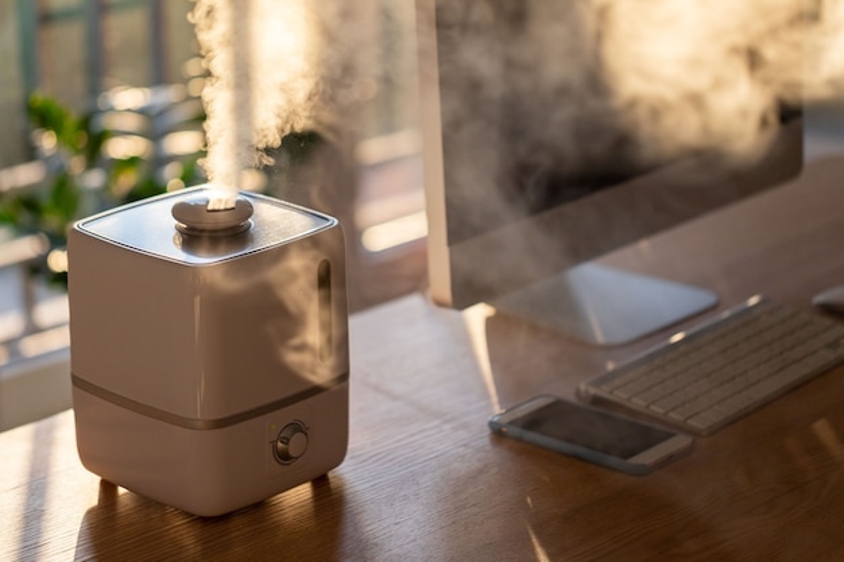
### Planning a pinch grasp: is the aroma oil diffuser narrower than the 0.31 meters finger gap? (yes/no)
Yes

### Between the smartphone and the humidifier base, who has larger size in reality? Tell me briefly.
Larger one: the humidifier base.

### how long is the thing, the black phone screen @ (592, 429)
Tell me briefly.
Probably 0.11 meters.

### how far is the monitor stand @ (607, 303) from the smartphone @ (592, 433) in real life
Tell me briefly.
About 0.24 meters.

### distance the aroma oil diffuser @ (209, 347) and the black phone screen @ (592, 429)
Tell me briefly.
The distance is about 0.29 meters.

